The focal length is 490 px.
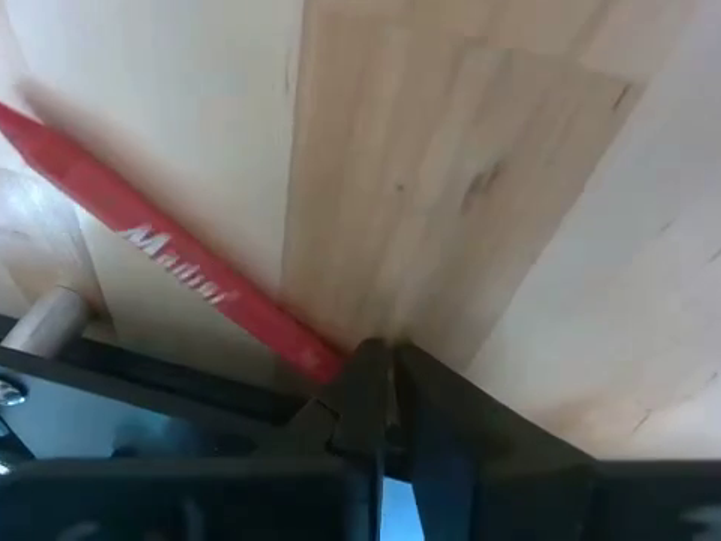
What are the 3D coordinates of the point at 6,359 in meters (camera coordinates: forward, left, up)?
(0.105, 0.078, -0.020)

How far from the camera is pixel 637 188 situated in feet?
0.242

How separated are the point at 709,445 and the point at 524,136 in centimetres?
9.2

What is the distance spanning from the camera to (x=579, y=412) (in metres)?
0.114

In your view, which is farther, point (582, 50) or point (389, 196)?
point (389, 196)

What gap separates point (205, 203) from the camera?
91mm

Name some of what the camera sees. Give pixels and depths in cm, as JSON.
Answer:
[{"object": "red pen", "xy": [149, 247], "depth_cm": 9.5}]

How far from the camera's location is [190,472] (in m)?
0.035

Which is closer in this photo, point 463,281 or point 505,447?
point 505,447

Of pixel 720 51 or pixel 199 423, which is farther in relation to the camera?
pixel 199 423

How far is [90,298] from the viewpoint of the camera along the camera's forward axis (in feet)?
0.393

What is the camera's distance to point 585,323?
0.095 metres

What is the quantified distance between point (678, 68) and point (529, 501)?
55mm

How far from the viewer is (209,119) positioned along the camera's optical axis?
0.079 metres

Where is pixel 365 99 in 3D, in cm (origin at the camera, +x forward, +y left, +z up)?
(7.2, -0.1, 2.5)

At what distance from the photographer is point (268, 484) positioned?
0.115 ft

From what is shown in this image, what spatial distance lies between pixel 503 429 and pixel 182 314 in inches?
3.20

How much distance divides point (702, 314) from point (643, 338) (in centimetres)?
1.1
